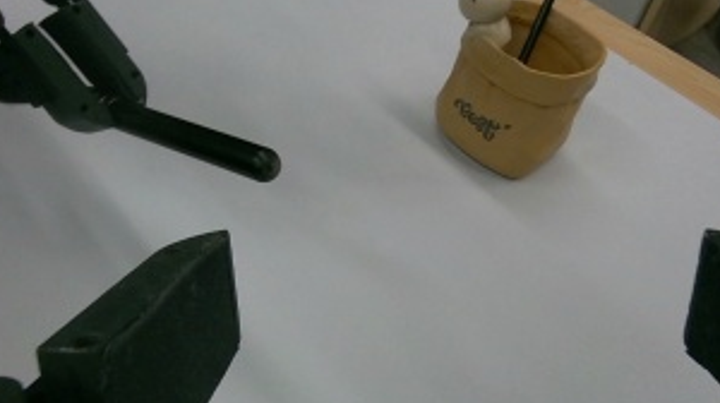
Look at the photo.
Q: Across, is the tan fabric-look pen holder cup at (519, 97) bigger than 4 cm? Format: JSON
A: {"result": true}
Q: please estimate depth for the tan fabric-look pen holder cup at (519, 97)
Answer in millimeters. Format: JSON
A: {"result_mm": 274}
